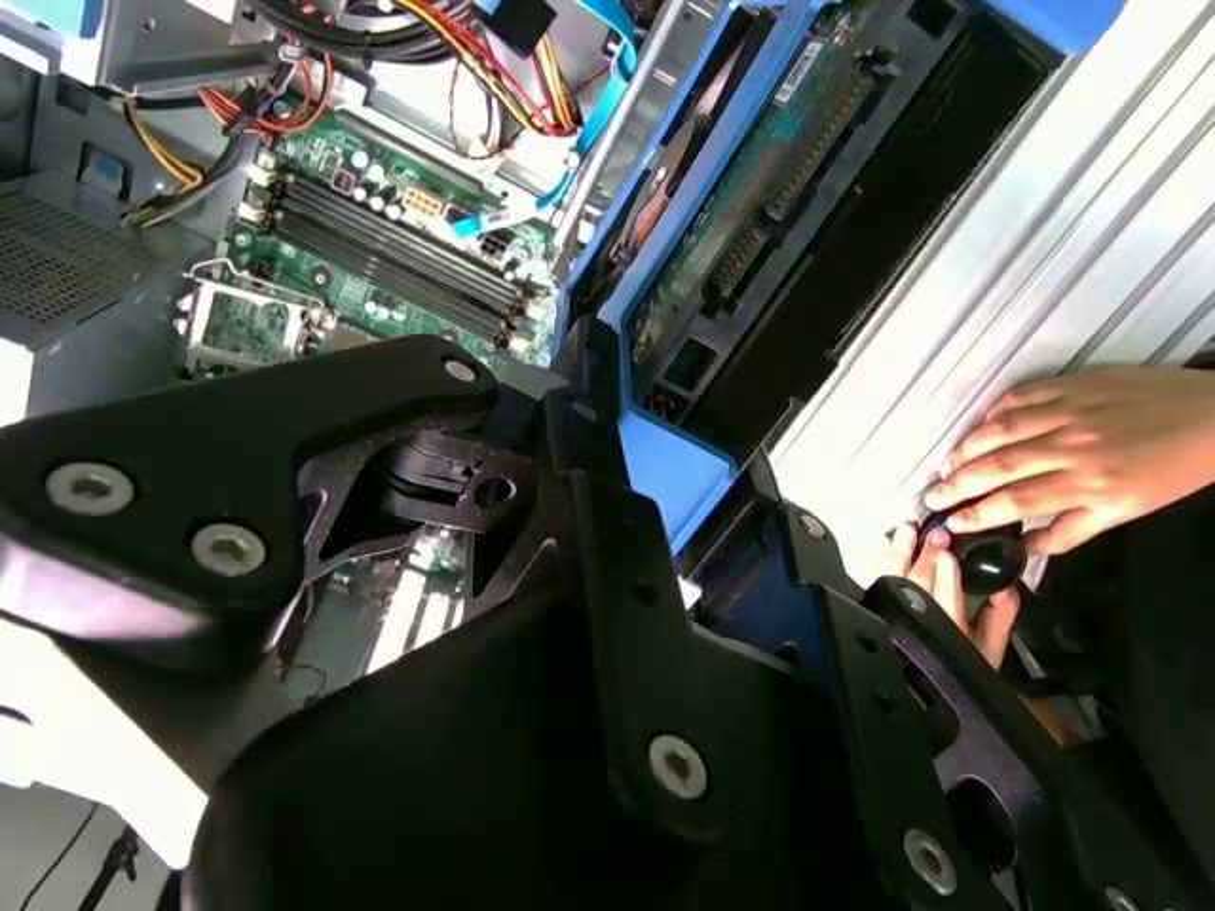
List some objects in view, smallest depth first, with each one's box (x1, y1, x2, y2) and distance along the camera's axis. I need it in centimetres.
- blue flat cable: [452, 0, 638, 237], 34.3 cm
- green computer motherboard: [196, 114, 556, 370], 38.5 cm

